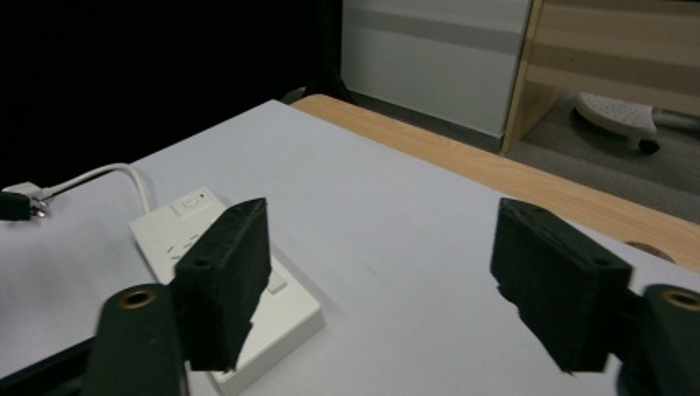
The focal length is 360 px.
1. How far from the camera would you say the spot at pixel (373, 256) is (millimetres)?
334 mm
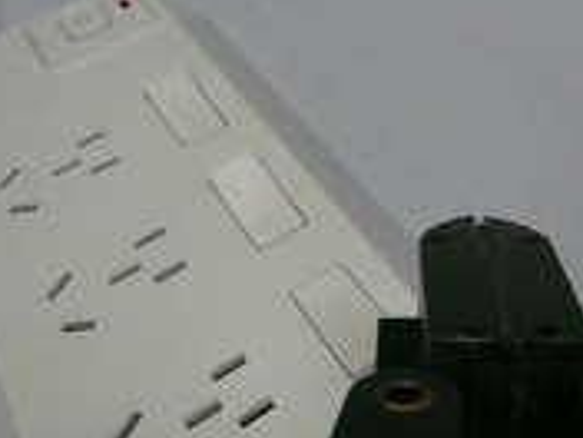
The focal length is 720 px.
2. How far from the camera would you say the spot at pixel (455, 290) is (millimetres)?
85 mm
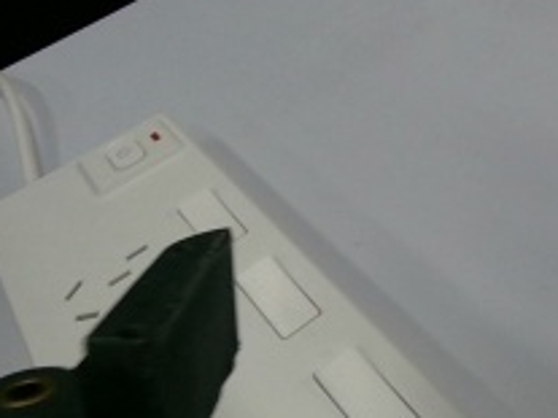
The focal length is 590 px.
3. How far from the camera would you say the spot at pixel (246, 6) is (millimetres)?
371 mm
